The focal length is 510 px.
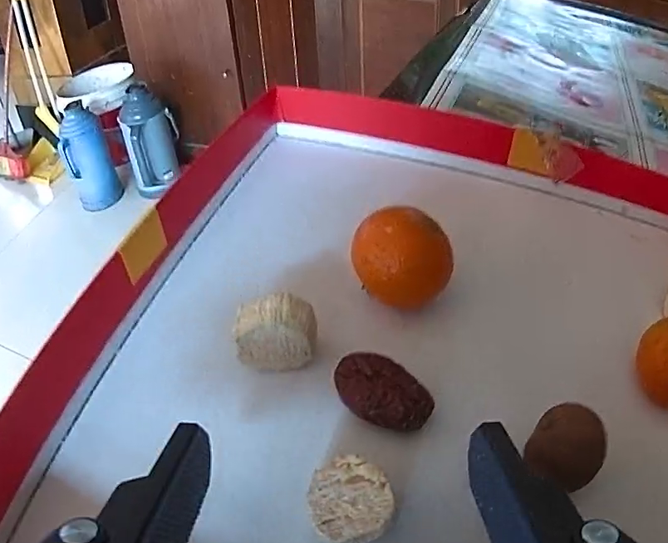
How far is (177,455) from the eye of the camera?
0.09m

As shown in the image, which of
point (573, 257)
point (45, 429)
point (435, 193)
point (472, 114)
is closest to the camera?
point (45, 429)

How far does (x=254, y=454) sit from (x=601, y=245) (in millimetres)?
176

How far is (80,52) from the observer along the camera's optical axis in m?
1.68

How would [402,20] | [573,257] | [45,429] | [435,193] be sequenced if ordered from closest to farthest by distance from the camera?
1. [45,429]
2. [573,257]
3. [435,193]
4. [402,20]

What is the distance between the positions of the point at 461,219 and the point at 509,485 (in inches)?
5.88

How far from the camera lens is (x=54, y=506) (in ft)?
0.40

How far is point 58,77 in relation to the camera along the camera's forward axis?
5.514ft

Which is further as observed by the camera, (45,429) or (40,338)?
(40,338)

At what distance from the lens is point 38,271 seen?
4.479 feet

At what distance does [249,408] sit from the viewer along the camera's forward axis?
0.15 meters

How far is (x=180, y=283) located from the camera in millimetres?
187

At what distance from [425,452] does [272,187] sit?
14.1cm

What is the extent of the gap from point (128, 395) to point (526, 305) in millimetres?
144

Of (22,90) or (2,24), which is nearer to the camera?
(2,24)

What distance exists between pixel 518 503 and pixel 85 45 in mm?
2107

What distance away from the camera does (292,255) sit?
19.9 cm

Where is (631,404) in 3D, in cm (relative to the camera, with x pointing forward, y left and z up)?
(15.0, -10.2, -4.4)

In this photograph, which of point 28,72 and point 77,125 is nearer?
point 77,125

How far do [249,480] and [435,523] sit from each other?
52mm

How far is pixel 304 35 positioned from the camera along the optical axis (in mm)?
1395

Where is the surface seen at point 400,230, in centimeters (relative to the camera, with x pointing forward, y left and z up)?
(16.1, -2.1, 1.3)

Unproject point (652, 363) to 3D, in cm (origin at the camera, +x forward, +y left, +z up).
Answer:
(14.3, -10.5, -2.9)
